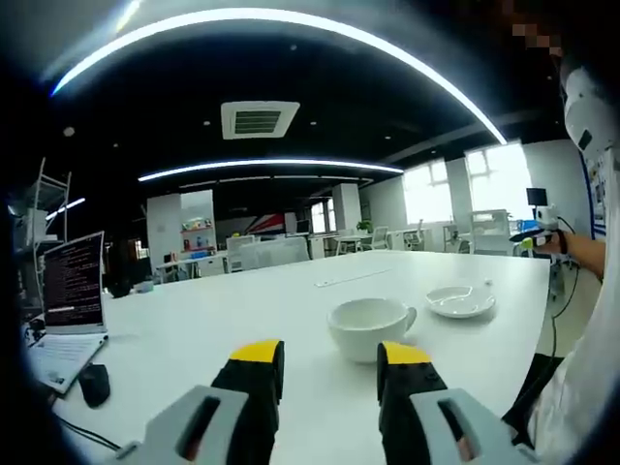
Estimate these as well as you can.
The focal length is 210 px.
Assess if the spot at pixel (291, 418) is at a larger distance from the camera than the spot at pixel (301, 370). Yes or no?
No

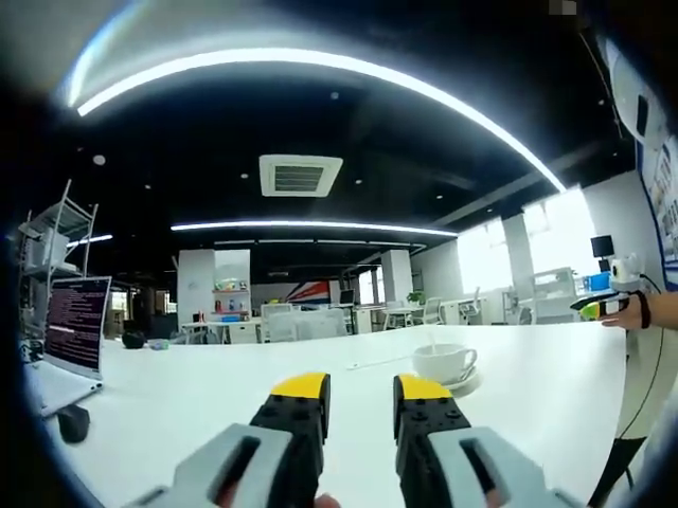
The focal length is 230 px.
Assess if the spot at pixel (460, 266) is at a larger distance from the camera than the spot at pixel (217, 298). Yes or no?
Yes

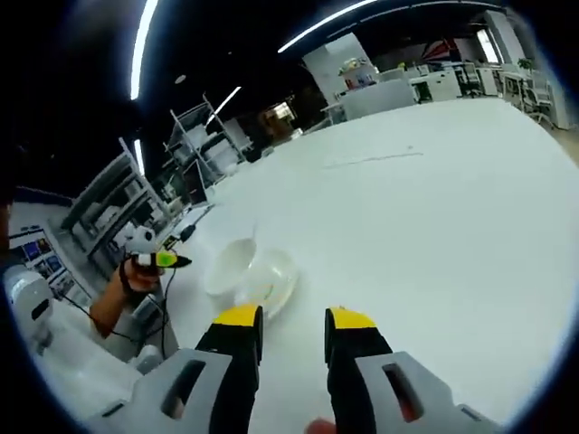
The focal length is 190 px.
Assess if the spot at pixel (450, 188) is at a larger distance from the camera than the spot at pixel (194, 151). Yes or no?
No

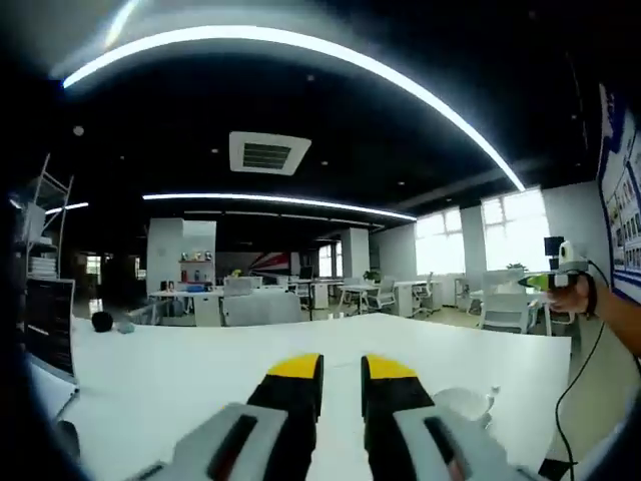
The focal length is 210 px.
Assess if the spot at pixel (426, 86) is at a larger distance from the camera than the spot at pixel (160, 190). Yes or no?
No

